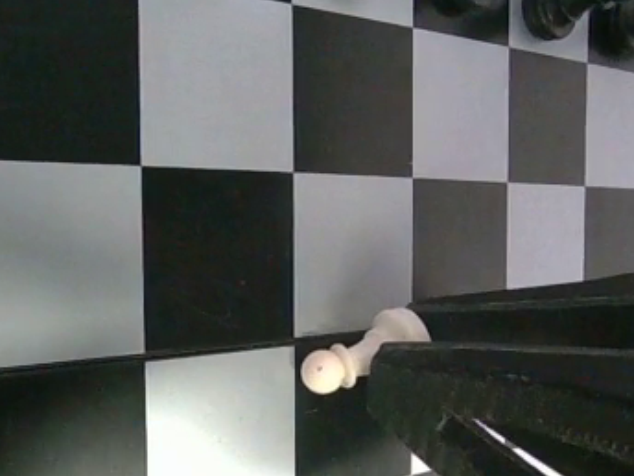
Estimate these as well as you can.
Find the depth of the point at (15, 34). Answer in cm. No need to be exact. 11
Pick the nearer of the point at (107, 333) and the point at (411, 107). point at (107, 333)
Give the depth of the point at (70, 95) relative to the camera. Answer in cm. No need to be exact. 11
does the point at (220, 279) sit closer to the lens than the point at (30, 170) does no
